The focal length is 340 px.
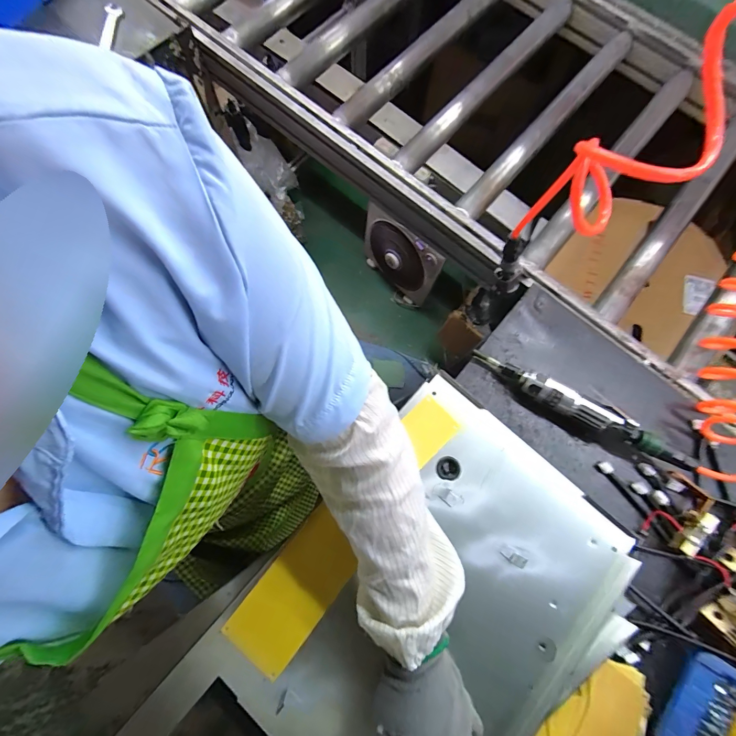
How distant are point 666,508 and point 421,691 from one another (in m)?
0.392

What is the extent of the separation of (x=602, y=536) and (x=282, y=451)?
0.429 meters

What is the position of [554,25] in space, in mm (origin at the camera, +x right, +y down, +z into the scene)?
(375, -690, 691)

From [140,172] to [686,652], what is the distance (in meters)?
0.680

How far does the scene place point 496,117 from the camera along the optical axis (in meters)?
1.233

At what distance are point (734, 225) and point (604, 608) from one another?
1345 mm

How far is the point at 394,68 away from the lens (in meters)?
0.664

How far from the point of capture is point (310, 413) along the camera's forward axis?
0.820 ft

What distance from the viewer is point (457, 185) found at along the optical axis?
2.879ft

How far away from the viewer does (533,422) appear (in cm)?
48.9

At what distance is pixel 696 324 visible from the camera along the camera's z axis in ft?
1.812

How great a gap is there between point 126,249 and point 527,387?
46.9 cm

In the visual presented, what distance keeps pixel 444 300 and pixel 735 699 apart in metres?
1.234

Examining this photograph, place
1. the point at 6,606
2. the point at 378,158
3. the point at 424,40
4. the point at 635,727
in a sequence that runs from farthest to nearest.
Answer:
1. the point at 424,40
2. the point at 378,158
3. the point at 635,727
4. the point at 6,606

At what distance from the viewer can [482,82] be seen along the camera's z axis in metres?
0.663

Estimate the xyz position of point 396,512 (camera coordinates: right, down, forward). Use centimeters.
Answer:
(2.4, 12.3, 29.1)

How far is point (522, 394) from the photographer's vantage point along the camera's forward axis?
498 mm

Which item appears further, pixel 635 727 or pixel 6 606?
pixel 635 727

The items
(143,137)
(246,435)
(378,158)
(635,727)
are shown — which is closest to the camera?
(143,137)

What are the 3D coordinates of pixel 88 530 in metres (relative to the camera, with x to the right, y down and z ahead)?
(-0.157, 0.091, 0.193)

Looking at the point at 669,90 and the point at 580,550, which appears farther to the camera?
the point at 669,90

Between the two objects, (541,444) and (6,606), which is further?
(541,444)

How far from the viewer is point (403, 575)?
307mm
